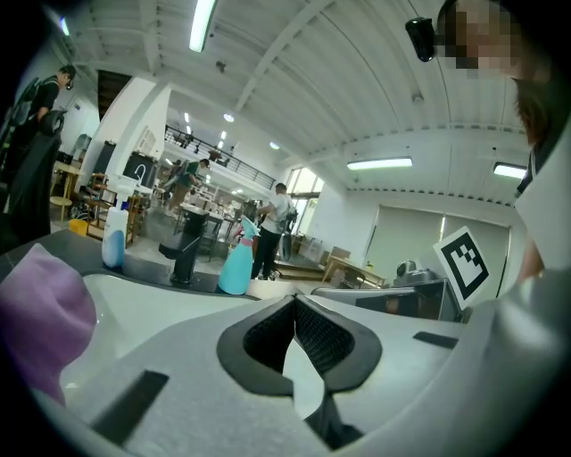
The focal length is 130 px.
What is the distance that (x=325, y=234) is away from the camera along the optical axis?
446.8 centimetres

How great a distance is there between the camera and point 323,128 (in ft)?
6.770

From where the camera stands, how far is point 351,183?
12.257ft

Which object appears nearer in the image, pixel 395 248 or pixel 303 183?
pixel 395 248

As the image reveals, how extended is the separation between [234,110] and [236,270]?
2924 mm

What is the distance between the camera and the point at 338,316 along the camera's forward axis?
70mm

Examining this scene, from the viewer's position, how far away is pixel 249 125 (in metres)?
2.245

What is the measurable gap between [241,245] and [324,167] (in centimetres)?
362.0

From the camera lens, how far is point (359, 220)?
12.106 ft

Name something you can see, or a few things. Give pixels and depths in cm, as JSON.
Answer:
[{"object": "spray bottle", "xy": [236, 263], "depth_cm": 32.4}]

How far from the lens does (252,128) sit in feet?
7.691

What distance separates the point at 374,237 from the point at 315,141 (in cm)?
288.8

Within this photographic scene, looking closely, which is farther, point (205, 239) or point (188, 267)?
point (205, 239)

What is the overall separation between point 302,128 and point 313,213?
3182 mm

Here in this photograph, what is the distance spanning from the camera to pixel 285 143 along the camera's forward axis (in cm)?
262.9

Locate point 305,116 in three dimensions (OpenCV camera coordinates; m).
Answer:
(0.269, -1.928, 1.927)

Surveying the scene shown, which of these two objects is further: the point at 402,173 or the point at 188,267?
the point at 402,173

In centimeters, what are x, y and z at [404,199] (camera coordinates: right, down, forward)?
(294.5, -74.3, 282.1)
